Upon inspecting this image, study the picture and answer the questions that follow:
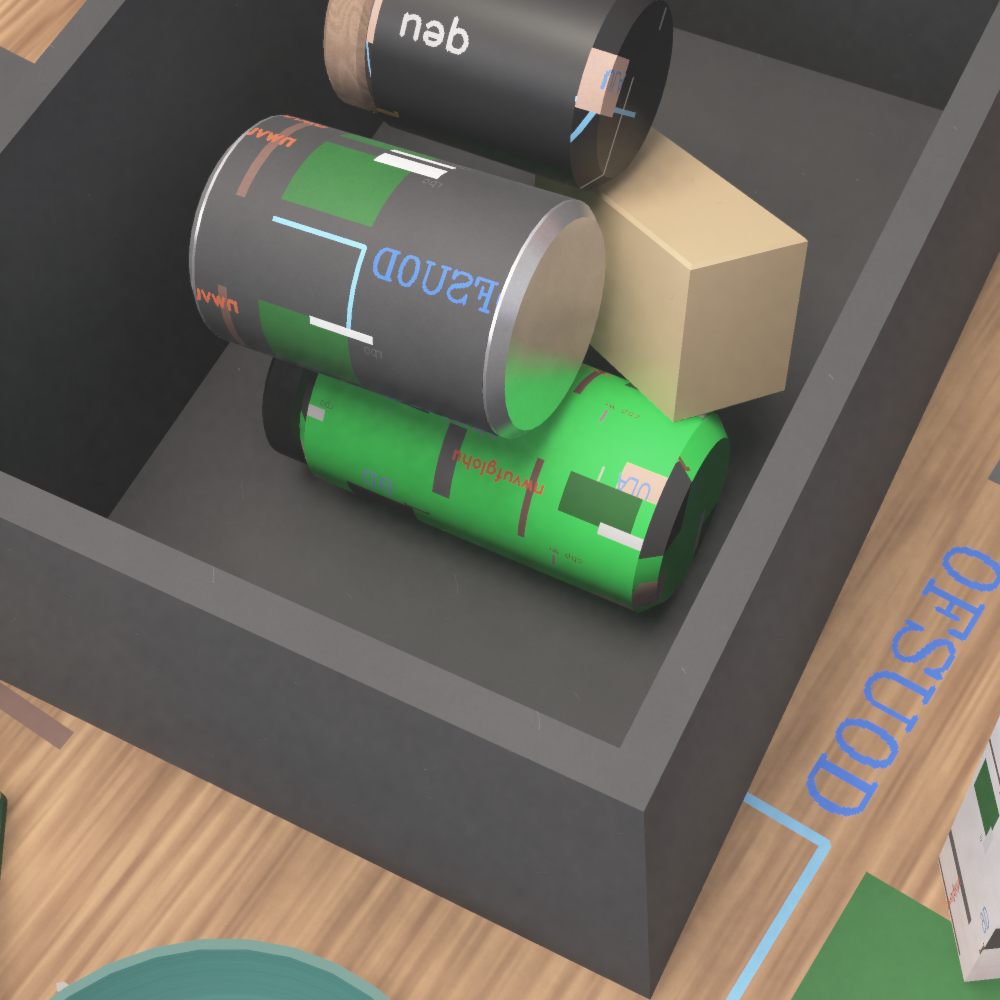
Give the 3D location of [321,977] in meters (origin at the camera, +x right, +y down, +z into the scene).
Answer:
(-0.052, 0.138, 0.499)

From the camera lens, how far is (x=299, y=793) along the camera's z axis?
1.720ft

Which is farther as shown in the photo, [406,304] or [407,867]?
[407,867]

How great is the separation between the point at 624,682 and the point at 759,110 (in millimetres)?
257

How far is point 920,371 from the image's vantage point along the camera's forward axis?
0.559 meters

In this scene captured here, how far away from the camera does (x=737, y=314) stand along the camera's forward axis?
0.531 meters

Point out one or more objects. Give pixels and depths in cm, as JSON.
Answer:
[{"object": "jar", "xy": [530, 493], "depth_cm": 54.7}]

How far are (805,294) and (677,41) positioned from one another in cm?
13.9

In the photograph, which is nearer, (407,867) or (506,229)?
(506,229)

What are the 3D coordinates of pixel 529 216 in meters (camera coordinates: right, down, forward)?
(0.008, -0.081, 0.490)

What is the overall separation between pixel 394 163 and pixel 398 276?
0.041m

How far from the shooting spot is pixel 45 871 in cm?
56.4

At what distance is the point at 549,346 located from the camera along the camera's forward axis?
0.513 m

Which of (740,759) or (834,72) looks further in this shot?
(834,72)

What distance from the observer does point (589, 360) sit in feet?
2.106

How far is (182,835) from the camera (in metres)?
0.566

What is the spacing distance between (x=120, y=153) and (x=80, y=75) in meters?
0.038

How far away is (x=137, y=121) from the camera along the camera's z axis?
0.549 meters
